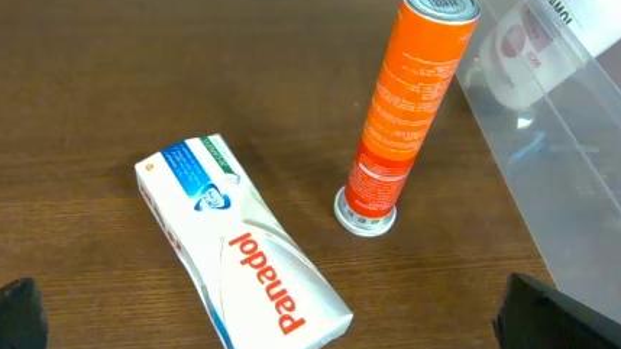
If the gripper must move away from the orange cylindrical tube, should it shift right or left in this view? Answer: left
From the camera's view, which way should the gripper move to reach the orange cylindrical tube: left or right? Answer: right
